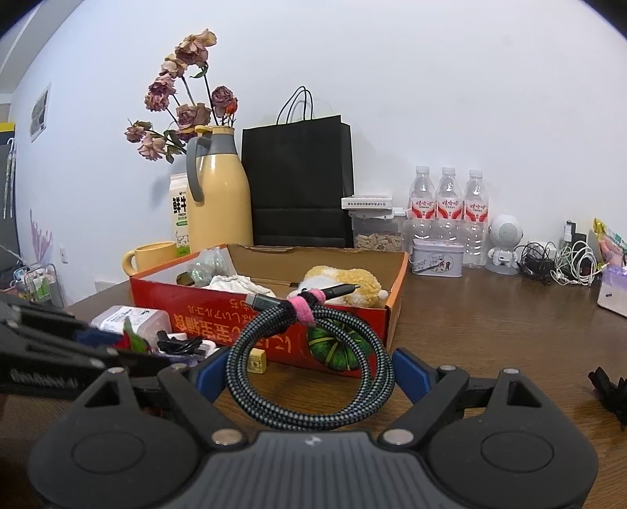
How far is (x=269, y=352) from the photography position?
27.5cm

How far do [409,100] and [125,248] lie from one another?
3.669 feet

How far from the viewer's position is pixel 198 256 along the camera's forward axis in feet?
1.402

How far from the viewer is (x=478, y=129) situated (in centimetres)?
53.8

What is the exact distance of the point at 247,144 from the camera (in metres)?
0.625

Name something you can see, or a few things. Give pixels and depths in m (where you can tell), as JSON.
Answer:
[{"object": "pink tie", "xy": [302, 311]}, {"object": "box", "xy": [219, 309], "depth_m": 0.279}]

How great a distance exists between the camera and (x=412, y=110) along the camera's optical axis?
0.576 metres

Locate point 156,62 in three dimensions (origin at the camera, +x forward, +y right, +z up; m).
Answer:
(0.721, -0.580, 0.810)

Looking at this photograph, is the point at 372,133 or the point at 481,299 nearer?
the point at 481,299

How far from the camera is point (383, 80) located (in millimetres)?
571

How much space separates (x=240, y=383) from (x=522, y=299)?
0.487 meters

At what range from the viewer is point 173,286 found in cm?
29.5

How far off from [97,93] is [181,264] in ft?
4.041

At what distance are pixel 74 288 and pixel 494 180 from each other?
1959mm

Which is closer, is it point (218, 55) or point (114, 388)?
point (114, 388)

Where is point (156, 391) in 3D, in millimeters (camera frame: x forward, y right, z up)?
(78, -50, -34)

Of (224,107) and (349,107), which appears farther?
(349,107)

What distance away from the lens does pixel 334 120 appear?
53.1cm
